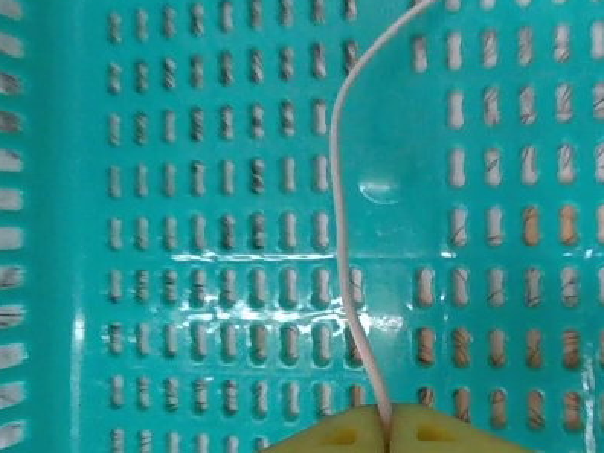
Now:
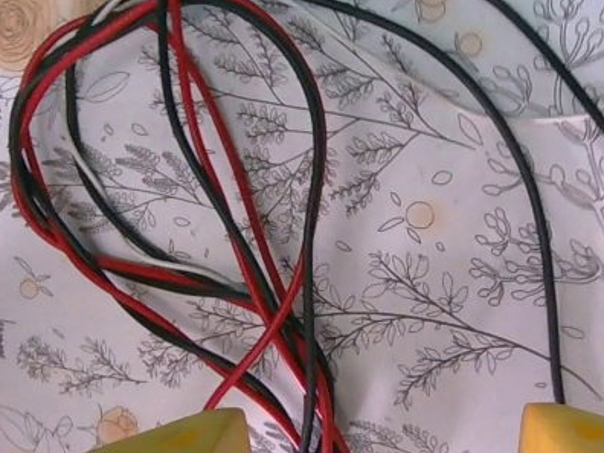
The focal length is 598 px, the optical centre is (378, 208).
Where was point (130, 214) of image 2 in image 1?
out of view
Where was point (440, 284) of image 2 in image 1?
out of view
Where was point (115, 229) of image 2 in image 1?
out of view
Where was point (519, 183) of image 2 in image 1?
out of view
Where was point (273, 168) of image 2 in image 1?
out of view
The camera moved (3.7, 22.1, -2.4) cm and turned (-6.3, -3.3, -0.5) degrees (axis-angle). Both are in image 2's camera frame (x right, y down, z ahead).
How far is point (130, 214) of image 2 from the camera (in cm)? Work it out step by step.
Match in image 1: out of view, so can't triangulate
Depth by eye ~ 21.9 cm
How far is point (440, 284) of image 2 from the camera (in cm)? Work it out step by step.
Match in image 1: out of view, so can't triangulate
Depth by eye ~ 19.1 cm
